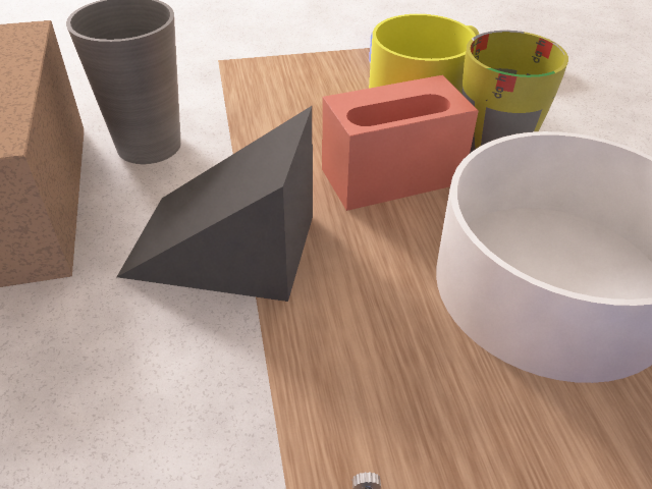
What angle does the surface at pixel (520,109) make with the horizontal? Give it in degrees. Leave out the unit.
84
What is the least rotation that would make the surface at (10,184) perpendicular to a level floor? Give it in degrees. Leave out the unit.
0
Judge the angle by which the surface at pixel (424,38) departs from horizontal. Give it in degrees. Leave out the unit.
90
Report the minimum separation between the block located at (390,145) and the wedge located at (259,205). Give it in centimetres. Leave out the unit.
2.7
